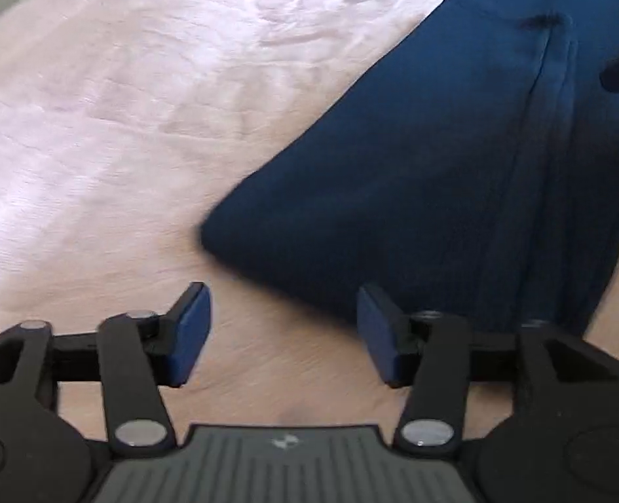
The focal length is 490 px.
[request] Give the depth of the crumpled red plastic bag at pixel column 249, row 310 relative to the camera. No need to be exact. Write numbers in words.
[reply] no crumpled red plastic bag in view
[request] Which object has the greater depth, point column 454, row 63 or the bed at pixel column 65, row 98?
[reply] the bed at pixel column 65, row 98
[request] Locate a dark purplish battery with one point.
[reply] not in frame
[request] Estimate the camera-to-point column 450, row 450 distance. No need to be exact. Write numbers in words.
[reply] sixty-two millimetres
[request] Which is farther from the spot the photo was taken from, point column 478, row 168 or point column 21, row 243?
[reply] point column 21, row 243
